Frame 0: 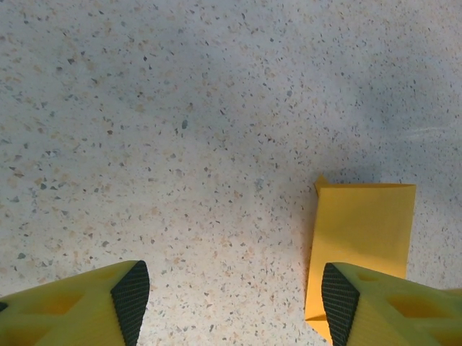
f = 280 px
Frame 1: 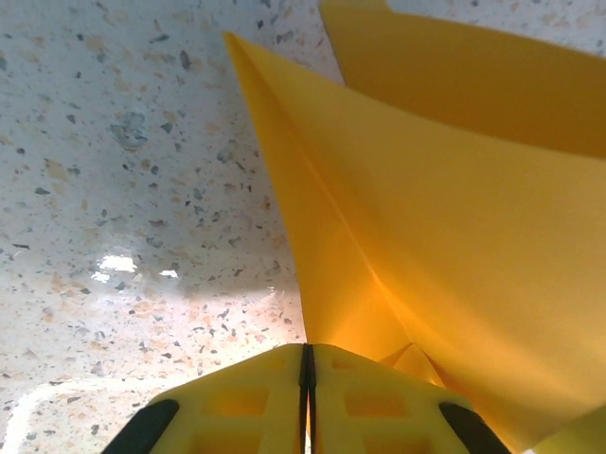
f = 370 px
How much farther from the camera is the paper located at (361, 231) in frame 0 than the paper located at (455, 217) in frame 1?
10.7 cm

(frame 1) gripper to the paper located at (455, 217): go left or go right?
Right

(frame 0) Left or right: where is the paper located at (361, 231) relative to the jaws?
Right

